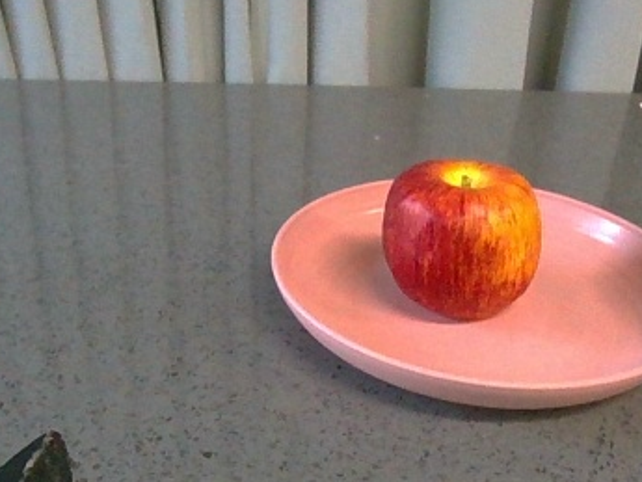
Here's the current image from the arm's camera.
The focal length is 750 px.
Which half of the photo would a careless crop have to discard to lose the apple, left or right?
Right
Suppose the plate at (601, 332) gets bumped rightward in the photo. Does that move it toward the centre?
No
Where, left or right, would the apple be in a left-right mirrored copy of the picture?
Left
